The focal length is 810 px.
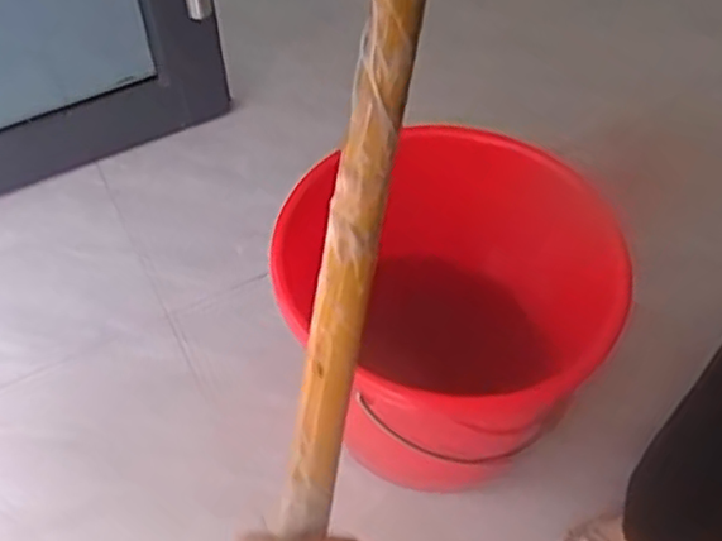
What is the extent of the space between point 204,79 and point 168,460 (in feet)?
1.999

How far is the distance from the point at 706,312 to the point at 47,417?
2.807ft

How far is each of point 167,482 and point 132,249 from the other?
15.20 inches

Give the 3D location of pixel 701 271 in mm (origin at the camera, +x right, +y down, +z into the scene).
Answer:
(377, 1, 906)

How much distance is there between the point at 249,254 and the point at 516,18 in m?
0.572

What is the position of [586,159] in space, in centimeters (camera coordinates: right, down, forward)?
(25.7, -12.6, 93.2)

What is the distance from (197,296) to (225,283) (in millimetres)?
47

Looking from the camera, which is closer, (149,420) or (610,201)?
(610,201)

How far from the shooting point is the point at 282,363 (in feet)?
3.733

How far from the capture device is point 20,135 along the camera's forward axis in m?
1.189

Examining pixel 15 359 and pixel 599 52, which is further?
pixel 15 359

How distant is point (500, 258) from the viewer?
929 mm

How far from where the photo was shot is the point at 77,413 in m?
1.116

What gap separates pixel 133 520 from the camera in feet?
3.377

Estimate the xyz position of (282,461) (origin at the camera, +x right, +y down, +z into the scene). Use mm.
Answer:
(-100, 244, 1030)

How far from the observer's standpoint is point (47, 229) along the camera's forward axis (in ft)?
4.095

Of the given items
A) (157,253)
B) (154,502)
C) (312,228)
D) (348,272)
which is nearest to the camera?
(348,272)

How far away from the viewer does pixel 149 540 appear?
1.005 metres

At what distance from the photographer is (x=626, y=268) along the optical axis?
91.4 cm

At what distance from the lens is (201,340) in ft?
3.894

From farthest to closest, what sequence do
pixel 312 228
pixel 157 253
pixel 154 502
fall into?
pixel 157 253 > pixel 154 502 > pixel 312 228

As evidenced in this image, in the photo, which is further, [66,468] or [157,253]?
[157,253]

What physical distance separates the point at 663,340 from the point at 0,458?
2.802 ft
